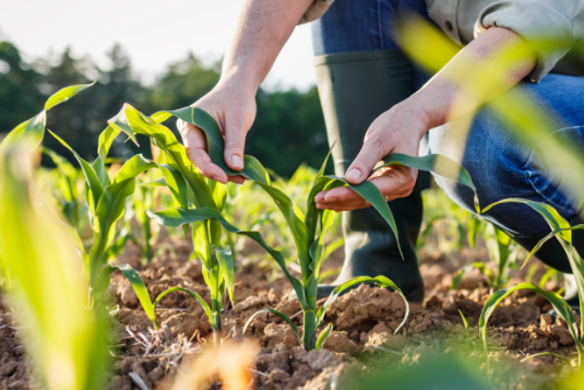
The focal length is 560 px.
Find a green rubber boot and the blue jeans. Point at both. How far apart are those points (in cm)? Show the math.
Green rubber boot: at (347, 130), depth ≈ 91.4 cm
Blue jeans: at (532, 164), depth ≈ 74.6 cm
Difference in the image plane ≈ 24.8 cm
Depth difference = 91.4 - 74.6 = 16.8 cm
Total distance = sqrt(difference in the image plane^2 + depth difference^2) = sqrt(24.8^2 + 16.8^2) = 30.0 cm
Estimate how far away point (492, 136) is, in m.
0.743
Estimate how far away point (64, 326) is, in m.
0.330
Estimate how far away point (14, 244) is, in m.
0.314
